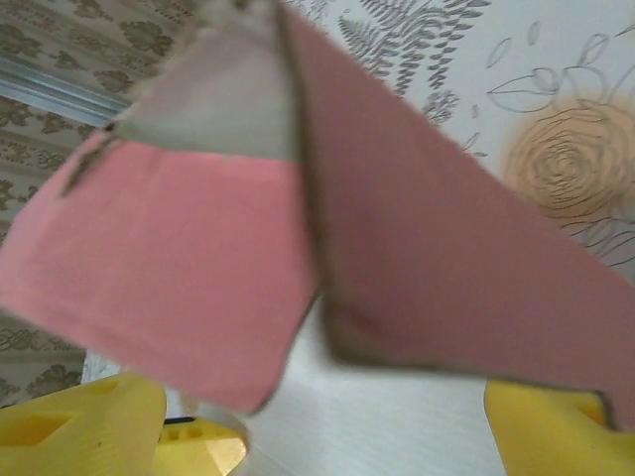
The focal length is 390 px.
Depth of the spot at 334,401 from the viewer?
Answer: roughly 189mm
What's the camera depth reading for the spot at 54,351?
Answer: roughly 598mm
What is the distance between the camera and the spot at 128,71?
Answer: roughly 596mm
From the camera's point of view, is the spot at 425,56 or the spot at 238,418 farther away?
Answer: the spot at 238,418
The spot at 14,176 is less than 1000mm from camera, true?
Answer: yes
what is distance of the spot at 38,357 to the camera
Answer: roughly 584mm
